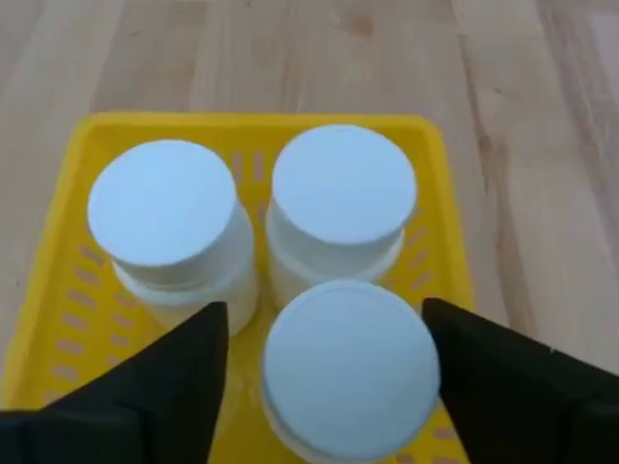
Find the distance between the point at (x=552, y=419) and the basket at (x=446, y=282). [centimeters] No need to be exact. 5 centimeters
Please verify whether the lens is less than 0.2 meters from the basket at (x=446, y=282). yes
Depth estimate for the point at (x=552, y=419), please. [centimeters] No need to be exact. 6 centimeters
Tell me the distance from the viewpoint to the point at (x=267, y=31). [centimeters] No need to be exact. 24 centimeters
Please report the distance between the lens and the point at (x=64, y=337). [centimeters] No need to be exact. 10 centimeters
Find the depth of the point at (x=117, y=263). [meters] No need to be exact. 0.10 meters
